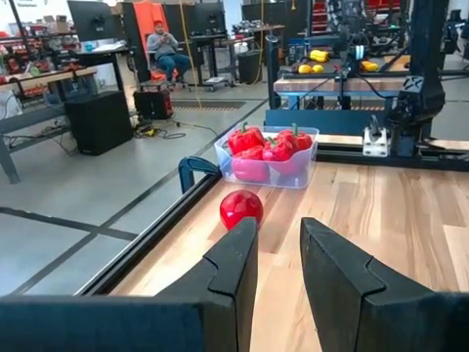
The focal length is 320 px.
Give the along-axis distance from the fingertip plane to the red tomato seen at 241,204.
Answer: approximately 33.7 cm
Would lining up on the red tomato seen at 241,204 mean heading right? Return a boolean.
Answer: false
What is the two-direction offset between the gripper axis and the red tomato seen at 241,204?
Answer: 2.8 cm to the left / 14.3 cm down
